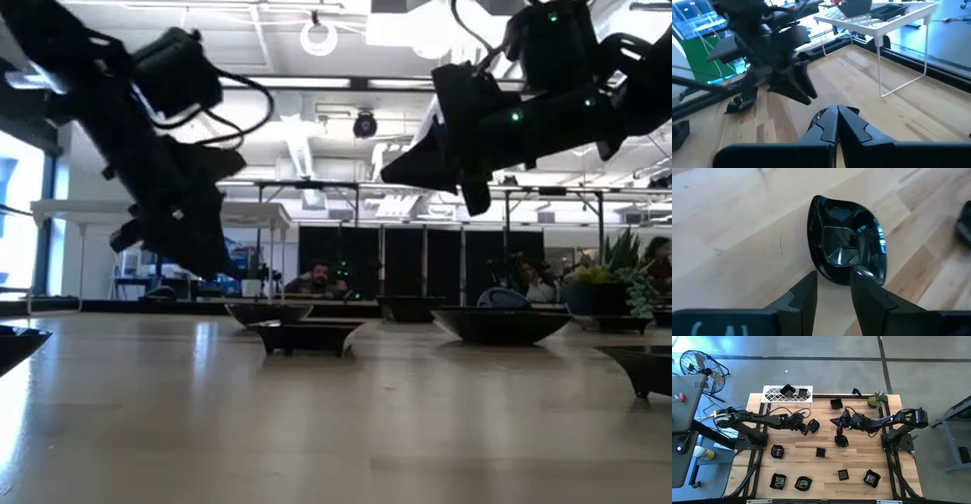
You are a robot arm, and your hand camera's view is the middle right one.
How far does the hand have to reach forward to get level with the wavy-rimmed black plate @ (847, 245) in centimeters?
5
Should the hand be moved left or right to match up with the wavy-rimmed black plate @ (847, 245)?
right
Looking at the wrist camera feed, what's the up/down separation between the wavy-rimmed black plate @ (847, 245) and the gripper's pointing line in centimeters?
up by 1
